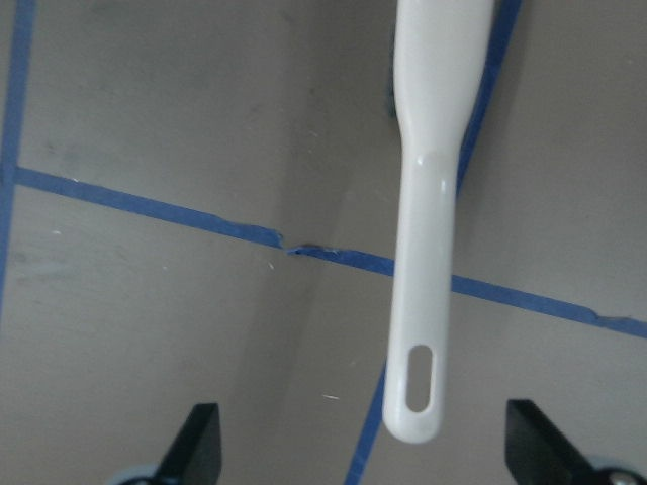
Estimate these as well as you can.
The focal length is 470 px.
how much do we translate the arm in the plane perpendicular to the gripper's axis to target the brush handle at (441, 34)
(1) right: 0.034 meters, then up: 0.140 meters
(2) left: 0.034 meters, then up: 0.140 meters
(3) right: 0.034 meters, then down: 0.140 meters
(4) left: 0.034 meters, then down: 0.140 meters
Answer: 1
Along the approach vector, what's the offset from the TCP to the brush handle at (441, 34)?
(1) 0.041 meters
(2) 0.107 meters
(3) 0.171 meters
(4) 0.066 meters
Answer: 1
